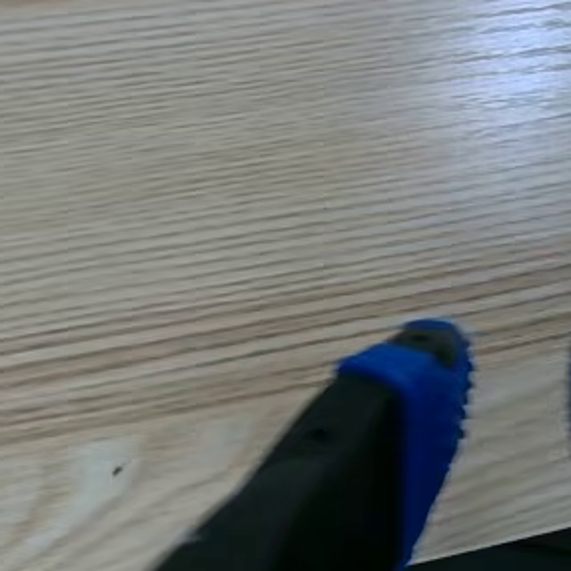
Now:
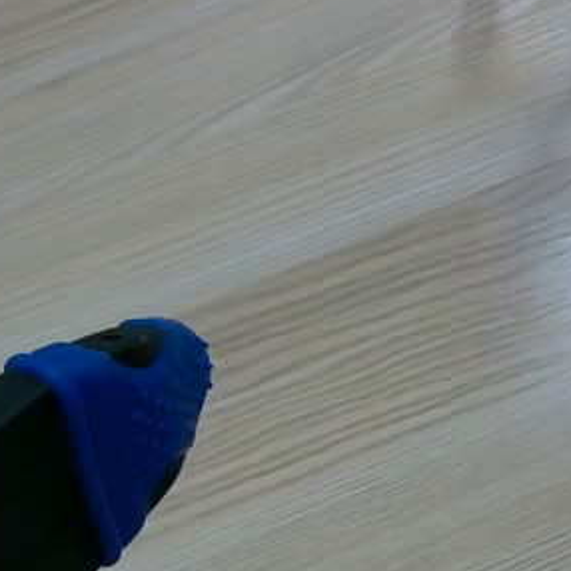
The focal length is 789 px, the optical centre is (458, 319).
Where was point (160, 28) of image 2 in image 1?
out of view
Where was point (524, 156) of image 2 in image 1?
out of view
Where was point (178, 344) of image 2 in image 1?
on the gripper
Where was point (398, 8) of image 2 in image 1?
out of view
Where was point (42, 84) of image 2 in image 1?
out of view
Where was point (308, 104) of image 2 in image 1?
out of view
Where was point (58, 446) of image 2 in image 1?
on the gripper
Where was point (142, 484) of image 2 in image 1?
on the gripper
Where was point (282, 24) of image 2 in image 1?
out of view
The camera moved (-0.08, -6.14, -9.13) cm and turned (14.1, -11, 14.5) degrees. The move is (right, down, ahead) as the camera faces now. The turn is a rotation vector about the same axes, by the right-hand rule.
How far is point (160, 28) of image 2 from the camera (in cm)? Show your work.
In image 1: out of view, so can't triangulate
Depth ≈ 35.9 cm
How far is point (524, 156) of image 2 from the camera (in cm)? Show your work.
In image 1: out of view, so can't triangulate
Depth ≈ 31.1 cm
